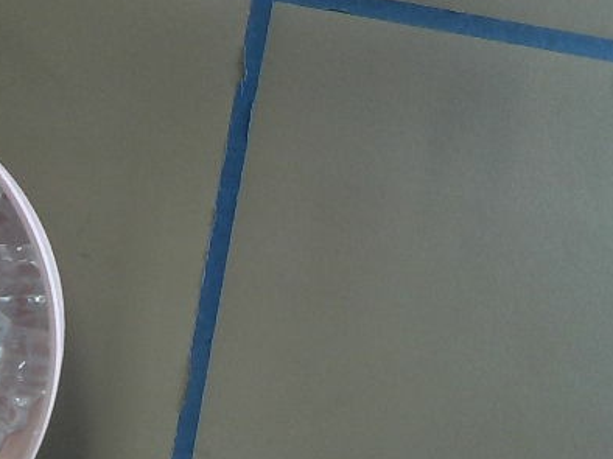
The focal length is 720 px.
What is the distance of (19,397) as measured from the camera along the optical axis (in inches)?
11.38

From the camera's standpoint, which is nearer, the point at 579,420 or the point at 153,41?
the point at 153,41

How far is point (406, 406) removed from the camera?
35.7 centimetres

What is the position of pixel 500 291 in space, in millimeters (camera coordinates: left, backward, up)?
(-94, -359, -31)

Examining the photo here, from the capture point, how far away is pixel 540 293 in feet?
1.183

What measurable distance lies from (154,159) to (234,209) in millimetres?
45

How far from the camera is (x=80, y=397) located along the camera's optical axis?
343 mm

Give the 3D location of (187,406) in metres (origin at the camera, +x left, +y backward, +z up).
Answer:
(0.058, -0.348, -0.087)

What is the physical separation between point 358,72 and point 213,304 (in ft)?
0.431

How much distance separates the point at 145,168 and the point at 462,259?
160 millimetres

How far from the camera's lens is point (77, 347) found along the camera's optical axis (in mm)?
342

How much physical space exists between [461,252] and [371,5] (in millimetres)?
126

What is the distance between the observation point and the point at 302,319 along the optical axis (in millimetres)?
351

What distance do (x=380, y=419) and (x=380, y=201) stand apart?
107 millimetres

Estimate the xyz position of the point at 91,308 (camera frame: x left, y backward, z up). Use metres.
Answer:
(0.105, -0.342, -0.039)

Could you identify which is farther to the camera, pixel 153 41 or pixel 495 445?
pixel 495 445

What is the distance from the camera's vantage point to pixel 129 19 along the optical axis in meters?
0.338

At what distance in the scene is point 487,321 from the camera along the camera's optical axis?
0.359 metres

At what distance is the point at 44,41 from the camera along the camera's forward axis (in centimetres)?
33.5

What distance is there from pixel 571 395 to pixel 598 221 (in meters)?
0.087

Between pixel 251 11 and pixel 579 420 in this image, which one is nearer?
pixel 251 11
